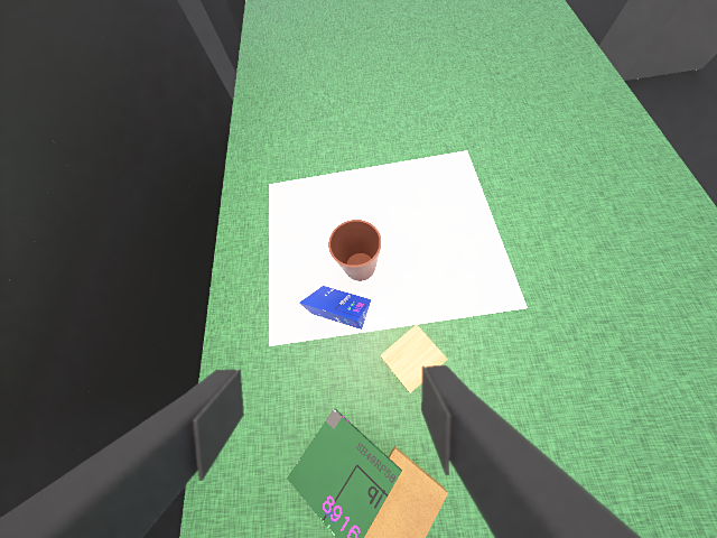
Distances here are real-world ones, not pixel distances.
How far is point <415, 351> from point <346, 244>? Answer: Roughly 182 millimeters.
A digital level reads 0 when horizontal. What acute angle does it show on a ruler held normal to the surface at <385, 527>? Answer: Roughly 90 deg.
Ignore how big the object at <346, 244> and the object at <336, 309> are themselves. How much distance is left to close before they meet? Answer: Roughly 22 millimeters.
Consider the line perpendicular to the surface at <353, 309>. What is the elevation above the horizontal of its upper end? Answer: Roughly 35 deg.
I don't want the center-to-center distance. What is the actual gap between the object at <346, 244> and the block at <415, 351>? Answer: Roughly 98 millimeters.
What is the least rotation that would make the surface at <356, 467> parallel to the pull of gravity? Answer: Roughly 80 deg.
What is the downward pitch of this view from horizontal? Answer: Roughly 67 deg.
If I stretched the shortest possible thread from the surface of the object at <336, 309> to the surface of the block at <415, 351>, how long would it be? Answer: Roughly 47 millimeters.
